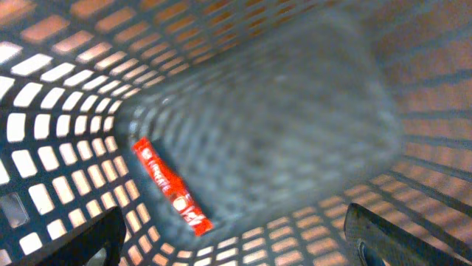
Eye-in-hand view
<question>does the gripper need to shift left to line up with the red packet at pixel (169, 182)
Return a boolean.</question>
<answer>true</answer>
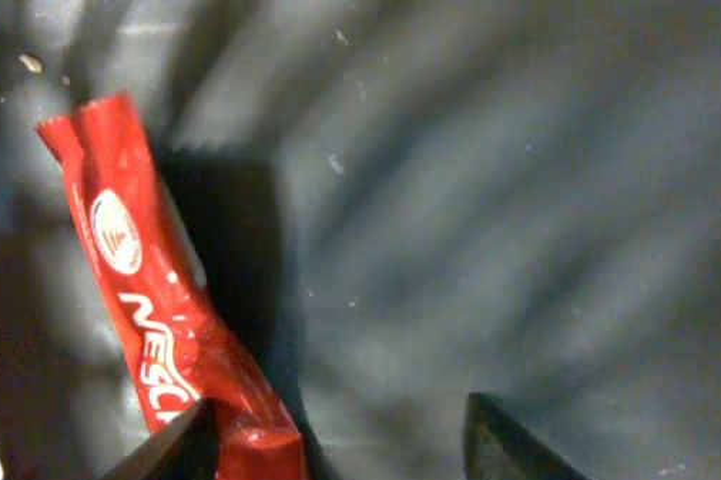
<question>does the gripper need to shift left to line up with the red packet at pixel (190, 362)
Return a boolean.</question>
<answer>true</answer>
